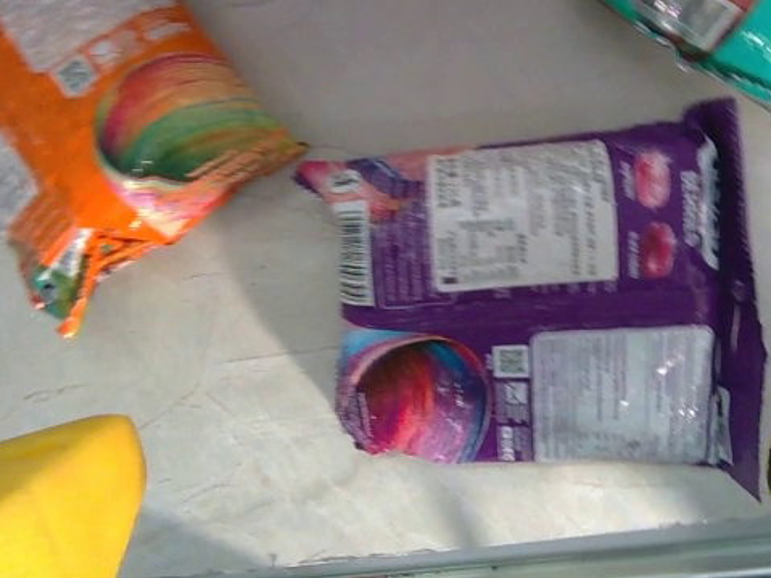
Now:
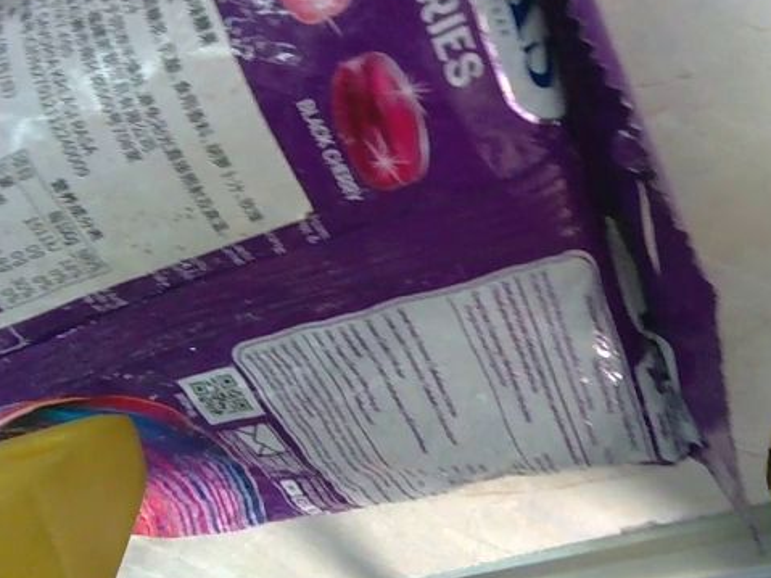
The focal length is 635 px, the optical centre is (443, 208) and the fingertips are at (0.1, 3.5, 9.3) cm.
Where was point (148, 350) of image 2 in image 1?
[498, 324]
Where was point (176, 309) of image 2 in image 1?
[528, 307]
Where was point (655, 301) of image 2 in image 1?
[726, 368]
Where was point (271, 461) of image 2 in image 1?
[511, 408]
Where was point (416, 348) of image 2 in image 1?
[621, 357]
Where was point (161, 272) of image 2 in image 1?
[535, 286]
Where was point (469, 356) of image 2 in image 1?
[643, 368]
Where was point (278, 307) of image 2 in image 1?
[570, 318]
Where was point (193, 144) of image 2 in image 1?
[584, 236]
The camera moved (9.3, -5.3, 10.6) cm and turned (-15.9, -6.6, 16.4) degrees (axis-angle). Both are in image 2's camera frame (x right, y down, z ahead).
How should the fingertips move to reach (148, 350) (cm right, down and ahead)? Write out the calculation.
In image 1: (498, 324)
Lens distortion: small
With the camera's turn undone = (498, 324) rotated by (15.9, 6.6, -16.4) degrees = (577, 118)
Parallax in x = 577 − 148 = 429 px
Pixels from centre = 577 − 443 = 134 px
Depth = (focal length × move right − pixels from centre × move ahead) / parallax = (635 × 9.3 − 134 × 10.6) / 429 = (5905.5 − 1420.4) / 429 = 4485.1 / 429 = 10.5 cm
Right of the camera = (x − centre x) × depth / focal length = (148 − 443) × 10.5 / 635 = -4.9 cm
Down from the camera = (y − centre y) × depth / focal length = (350 − 208) × 10.5 / 635 = 2.3 cm
From the fingertips = (right, down, depth) − fingertips = (-4.9, 2.3, 10.5) − (0.1, 3.5, 9.3) = (-5.0, -1.2, 1.2) cm
Between the fingers? no
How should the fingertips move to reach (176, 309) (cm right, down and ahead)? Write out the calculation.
In image 1: (528, 307)
Lens distortion: small
With the camera's turn undone = (528, 307) rotated by (15.9, 6.6, -16.4) degrees = (603, 93)
Parallax in x = 603 − 176 = 427 px
Pixels from centre = 603 − 443 = 160 px
Depth = (focal length × move right − pixels from centre × move ahead) / parallax = (635 × 9.3 − 160 × 10.6) / 427 = (5905.5 − 1696) / 427 = 4209.5 / 427 = 9.9 cm
Right of the camera = (x − centre x) × depth / focal length = (176 − 443) × 9.9 / 635 = -4.2 cm
Down from the camera = (y − centre y) × depth / focal length = (309 − 208) × 9.9 / 635 = 1.6 cm
From the fingertips = (right, down, depth) − fingertips = (-4.2, 1.6, 9.9) − (0.1, 3.5, 9.3) = (-4.3, -1.9, 0.6) cm
Between the fingers? maybe
